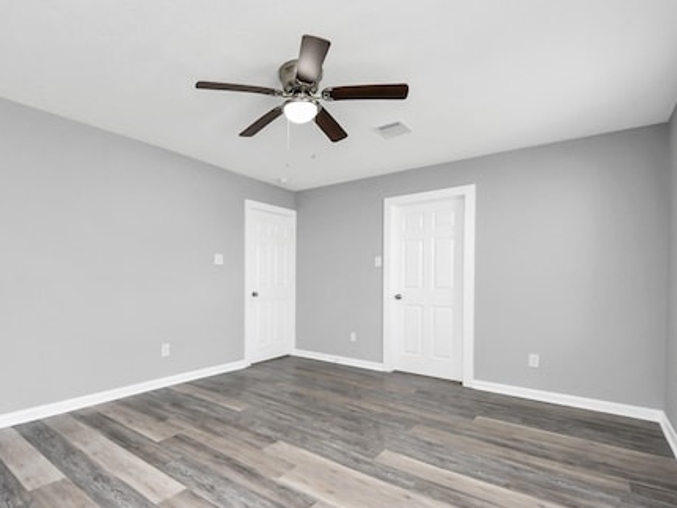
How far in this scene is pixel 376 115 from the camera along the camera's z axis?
9.91 ft

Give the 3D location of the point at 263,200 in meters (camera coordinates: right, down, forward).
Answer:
(-1.06, -0.70, 4.83)

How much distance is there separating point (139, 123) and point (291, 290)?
9.65 feet

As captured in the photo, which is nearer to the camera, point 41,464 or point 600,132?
point 41,464

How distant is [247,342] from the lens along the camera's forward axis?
448 cm

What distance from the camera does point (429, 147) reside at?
3.78 m

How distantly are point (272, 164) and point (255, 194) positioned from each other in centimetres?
71

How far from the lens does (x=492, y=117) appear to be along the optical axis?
3.18m

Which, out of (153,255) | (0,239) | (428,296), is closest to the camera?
(0,239)

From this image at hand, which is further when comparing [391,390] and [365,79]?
[391,390]

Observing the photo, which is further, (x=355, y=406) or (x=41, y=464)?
(x=355, y=406)

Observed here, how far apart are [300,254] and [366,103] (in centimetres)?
283

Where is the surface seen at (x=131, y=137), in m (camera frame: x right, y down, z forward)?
(-2.02, -1.11, 3.35)

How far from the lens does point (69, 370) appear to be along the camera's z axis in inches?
109

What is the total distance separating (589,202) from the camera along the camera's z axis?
141 inches

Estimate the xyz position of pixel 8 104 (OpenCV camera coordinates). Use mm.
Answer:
(-2543, -1137, 2575)

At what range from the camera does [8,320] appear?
8.03 feet

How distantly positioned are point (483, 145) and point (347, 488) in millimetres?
3274

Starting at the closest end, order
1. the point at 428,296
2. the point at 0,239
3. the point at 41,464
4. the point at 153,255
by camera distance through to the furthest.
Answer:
1. the point at 41,464
2. the point at 0,239
3. the point at 153,255
4. the point at 428,296

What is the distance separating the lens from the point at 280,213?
16.7ft

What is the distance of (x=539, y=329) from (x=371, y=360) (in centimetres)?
189

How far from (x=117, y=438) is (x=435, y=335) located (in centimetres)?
337

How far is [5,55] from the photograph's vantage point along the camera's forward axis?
6.79 ft
